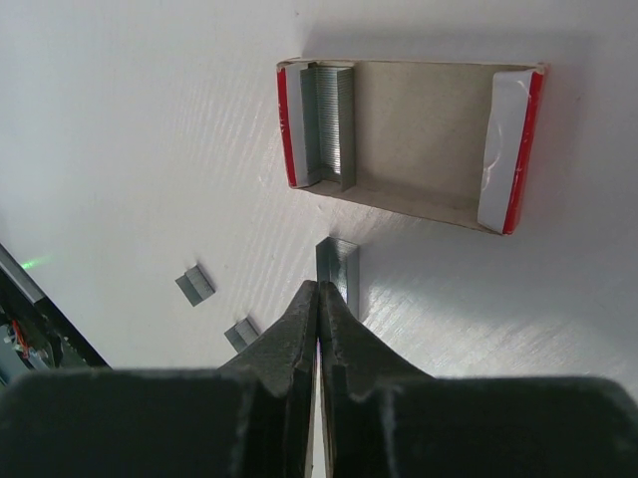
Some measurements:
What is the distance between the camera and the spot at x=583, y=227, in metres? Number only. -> 0.099
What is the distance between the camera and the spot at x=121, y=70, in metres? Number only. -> 0.179
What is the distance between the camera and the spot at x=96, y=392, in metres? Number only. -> 0.033
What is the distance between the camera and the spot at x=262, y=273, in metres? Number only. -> 0.181
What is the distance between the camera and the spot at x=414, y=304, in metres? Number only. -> 0.139
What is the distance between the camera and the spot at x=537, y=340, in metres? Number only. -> 0.118
